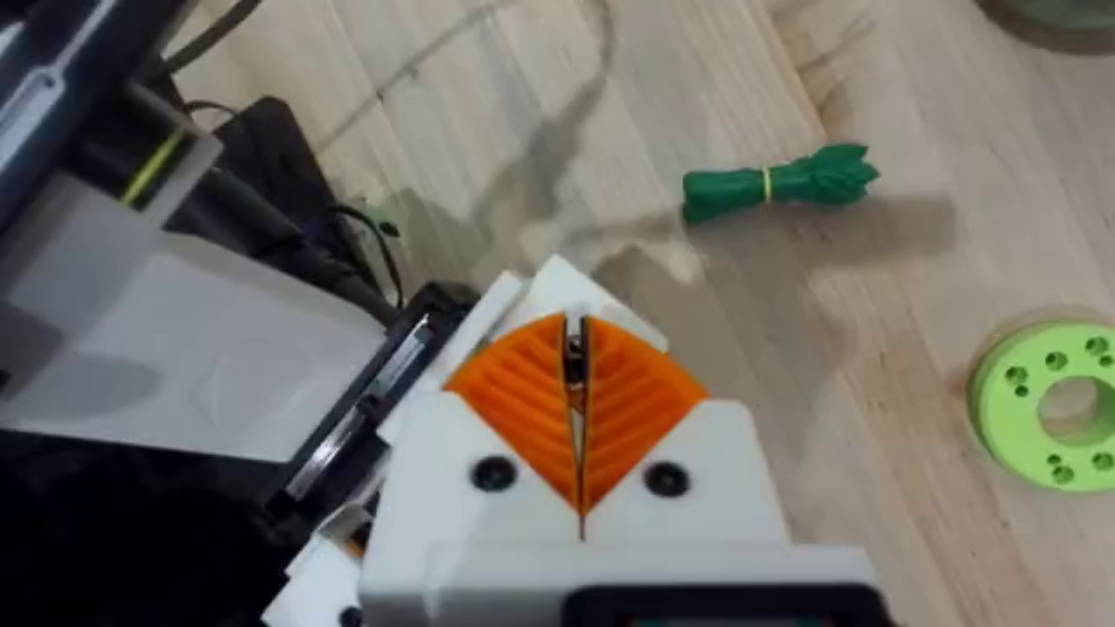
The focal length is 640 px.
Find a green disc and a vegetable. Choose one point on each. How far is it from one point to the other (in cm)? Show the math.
Green disc: at (1049, 404), depth ≈ 34.4 cm
Vegetable: at (776, 182), depth ≈ 33.8 cm
Difference across the image ≈ 19.2 cm
Depth difference = 34.4 − 33.8 = 0.6 cm
Distance = √(difference across the image² + depth difference²) = √(19.2² + 0.6²) = 19.2 cm
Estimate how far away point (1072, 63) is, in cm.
32.3
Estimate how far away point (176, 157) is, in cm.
13.2
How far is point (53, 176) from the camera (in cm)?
11.8
